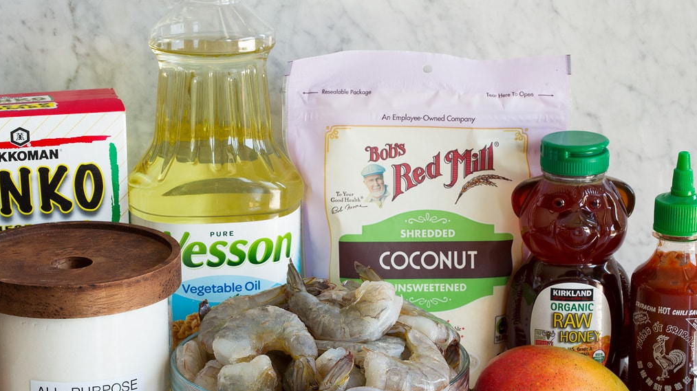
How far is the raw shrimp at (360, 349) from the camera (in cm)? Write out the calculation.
Endpoints: (318, 352), (405, 346)
True size ≈ 5.0 cm
Size in the image = √((405 - 318)² + (352 - 346)²) = 87 px
Focal length ≈ 1920 px
Distance from the camera = focal length × true size / size in the image = 1920 × 5.0 / 87 = 110.3 cm
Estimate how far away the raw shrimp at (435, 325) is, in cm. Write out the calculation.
Endpoints: (354, 264), (458, 341)
True size ≈ 7.7 cm
Size in the image = √((458 - 354)² + (341 - 264)²) = 129 px
Distance from the camera = focal length × true size / size in the image = 1920 × 7.7 / 129 = 114.6 cm
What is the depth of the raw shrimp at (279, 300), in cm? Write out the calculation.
Endpoints: (202, 348), (325, 279)
True size ≈ 8.4 cm
Size in the image = √((325 - 202)² + (348 - 279)²) = 141 px
Distance from the camera = focal length × true size / size in the image = 1920 × 8.4 / 141 = 114.4 cm
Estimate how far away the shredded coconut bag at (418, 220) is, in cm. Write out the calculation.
Endpoints: (471, 58), (473, 383)
True size ≈ 21.1 cm
Size in the image = √((473 - 471)² + (383 - 58)²) = 325 px
Distance from the camera = focal length × true size / size in the image = 1920 × 21.1 / 325 = 124.7 cm
